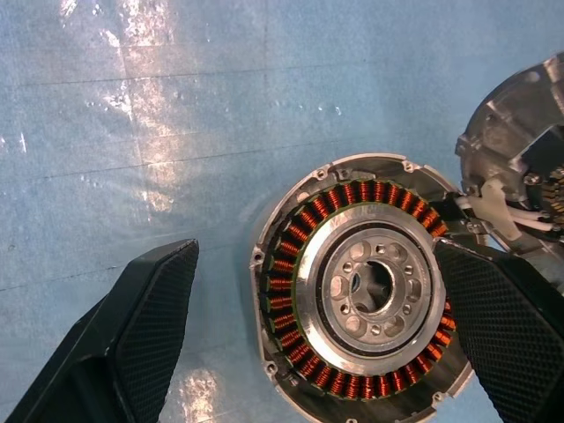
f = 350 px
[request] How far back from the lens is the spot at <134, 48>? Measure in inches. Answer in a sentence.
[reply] From the lens, the spot at <134, 48> is about 5.2 in away.
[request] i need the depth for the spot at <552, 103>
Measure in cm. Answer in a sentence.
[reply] The z-distance from the camera to the spot at <552, 103> is 9.9 cm.
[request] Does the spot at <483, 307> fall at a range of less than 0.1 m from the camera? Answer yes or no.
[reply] Yes
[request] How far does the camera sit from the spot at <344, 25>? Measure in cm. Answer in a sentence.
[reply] Looking through the camera, the spot at <344, 25> is about 16.6 cm away.
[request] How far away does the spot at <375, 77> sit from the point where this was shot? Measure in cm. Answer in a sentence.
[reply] In camera coordinates, the spot at <375, 77> has a depth of 17.0 cm.
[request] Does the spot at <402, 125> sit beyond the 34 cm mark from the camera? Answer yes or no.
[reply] No
